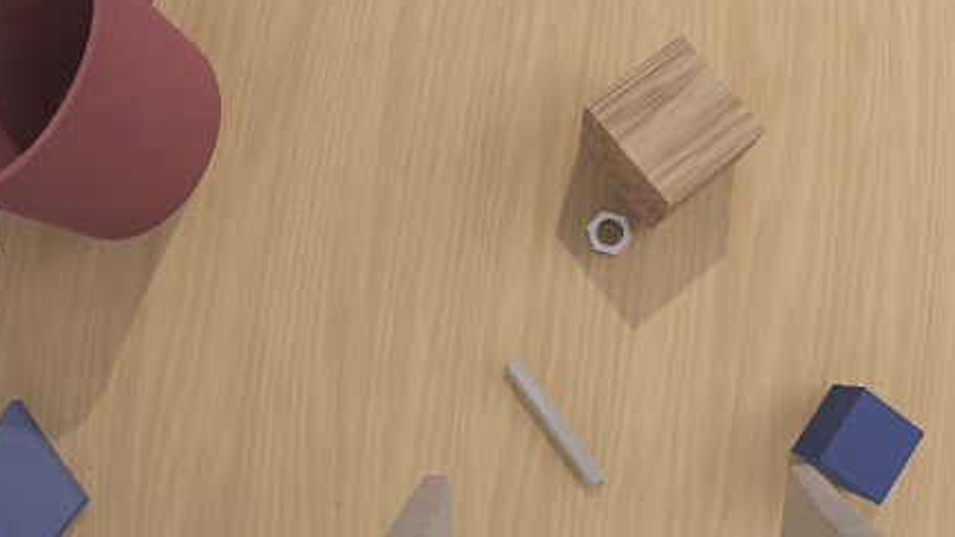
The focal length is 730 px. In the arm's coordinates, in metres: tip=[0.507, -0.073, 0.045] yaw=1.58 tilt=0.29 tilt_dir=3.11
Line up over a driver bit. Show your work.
Driver bit: at (555, 420)
Going straight down, the gripper lands at: (588, 451)
Offset right in the image ~ -0.011 m
Offset up in the image ~ 0.010 m
Image right, in the arm's axes = (cos(yaw), sin(yaw)) = (cos(1.58), sin(1.58)) = (-0.009, 1.000)
Image up, in the arm's axes = (-sin(yaw), cos(yaw)) = (-1.000, -0.009)
Move = offset right * image right + offset up * image up = -0.011 * (-0.009, 1.000) + 0.010 * (-1.000, -0.009) = (-0.010, -0.011) m
New position = tip + move = (0.507, -0.073) + (-0.010, -0.011) = (0.497, -0.084) m
Length of the move = sqrt((-0.010)**2 + (-0.011)**2) = 0.015 m
Already lined up (within 0.02 m)? 0.015 < 0.02, so yes
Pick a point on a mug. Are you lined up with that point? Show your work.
Mug: at (27, 62)
Going straight down, the gripper lands at: (588, 451)
Offset right in the image ~ -0.208 m
Offset up in the image ~ 0.139 m
Image right, in the arm's axes = (cos(yaw), sin(yaw)) = (cos(1.58), sin(1.58)) = (-0.009, 1.000)
Image up, in the arm's axes = (-sin(yaw), cos(yaw)) = (-1.000, -0.009)
Move = offset right * image right + offset up * image up = -0.208 * (-0.009, 1.000) + 0.139 * (-1.000, -0.009) = (-0.137, -0.209) m
New position = tip + move = (0.507, -0.073) + (-0.137, -0.209) = (0.370, -0.282) m
Length of the move = sqrt((-0.137)**2 + (-0.209)**2) = 0.250 m
Lined up (within 0.02 m)? 0.250 >= 0.02, so no
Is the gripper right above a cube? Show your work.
Cube: at (858, 443)
Going straight down, the gripper lands at: (588, 451)
Offset right in the image ~ 0.082 m
Offset up in the image ~ 0.002 m
Image right, in the arm's axes = (cos(yaw), sin(yaw)) = (cos(1.58), sin(1.58)) = (-0.009, 1.000)
Image up, in the arm's axes = (-sin(yaw), cos(yaw)) = (-1.000, -0.009)
Move = offset right * image right + offset up * image up = 0.082 * (-0.009, 1.000) + 0.002 * (-1.000, -0.009) = (-0.003, 0.082) m
New position = tip + move = (0.507, -0.073) + (-0.003, 0.082) = (0.504, 0.009) m
Length of the move = sqrt((-0.003)**2 + 0.082**2) = 0.082 m
Lined up (within 0.02 m)? 0.082 >= 0.02, so no
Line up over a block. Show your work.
Block: at (666, 131)
Going straight down, the gripper lands at: (588, 451)
Offset right in the image ~ 0.022 m
Offset up in the image ~ 0.095 m
Image right, in the arm's axes = (cos(yaw), sin(yaw)) = (cos(1.58), sin(1.58)) = (-0.009, 1.000)
Image up, in the arm's axes = (-sin(yaw), cos(yaw)) = (-1.000, -0.009)
Move = offset right * image right + offset up * image up = 0.022 * (-0.009, 1.000) + 0.095 * (-1.000, -0.009) = (-0.095, 0.021) m
New position = tip + move = (0.507, -0.073) + (-0.095, 0.021) = (0.412, -0.052) m
Length of the move = sqrt((-0.095)**2 + 0.021**2) = 0.097 m
Already lined up (within 0.02 m)? 0.097 >= 0.02, so no
